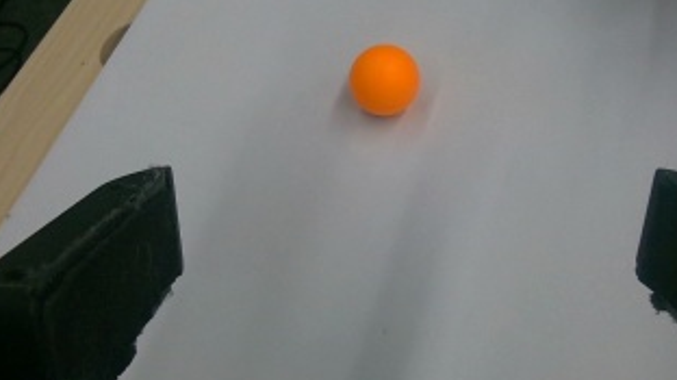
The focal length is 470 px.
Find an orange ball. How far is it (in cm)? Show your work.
Pixel: (385, 81)
Edge pixels: (360, 56), (409, 105)
Size in the image = √((409 − 360)² + (105 − 56)²) = 69 px
Actual size ≈ 3.9 cm
Depth = focal length × actual size ÷ size in the image = 470 × 3.9 ÷ 69 = 26.6 cm
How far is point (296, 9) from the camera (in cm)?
34.5
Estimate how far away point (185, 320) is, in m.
0.253
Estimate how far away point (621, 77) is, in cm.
27.5
